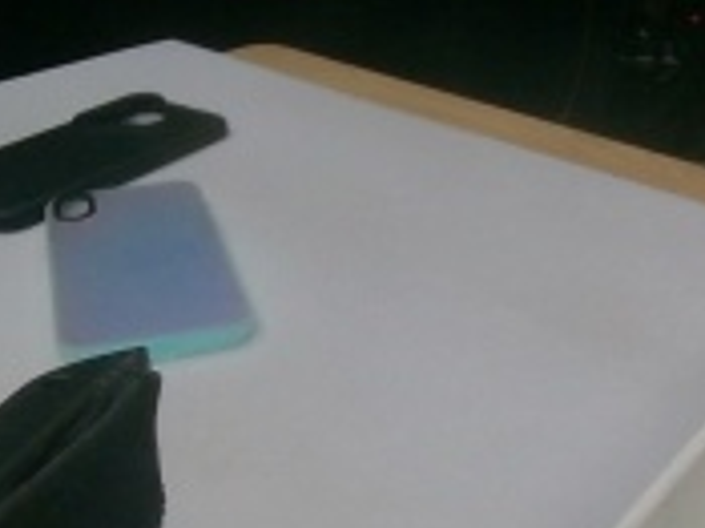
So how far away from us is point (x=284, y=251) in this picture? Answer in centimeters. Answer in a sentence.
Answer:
In camera coordinates, point (x=284, y=251) has a depth of 41.5 cm.
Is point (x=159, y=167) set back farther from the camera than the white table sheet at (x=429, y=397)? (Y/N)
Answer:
Y
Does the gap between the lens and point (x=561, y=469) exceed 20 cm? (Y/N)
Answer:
Y
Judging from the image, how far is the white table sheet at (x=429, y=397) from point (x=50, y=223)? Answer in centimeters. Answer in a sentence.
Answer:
The actual distance between the white table sheet at (x=429, y=397) and point (x=50, y=223) is close to 21.2 cm.
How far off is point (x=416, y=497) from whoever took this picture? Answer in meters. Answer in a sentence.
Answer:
Relative to the camera, point (x=416, y=497) sits at a depth of 0.270 m.
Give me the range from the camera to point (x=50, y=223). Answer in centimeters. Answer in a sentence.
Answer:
The estimated depth of point (x=50, y=223) from the camera is 42.7 cm.
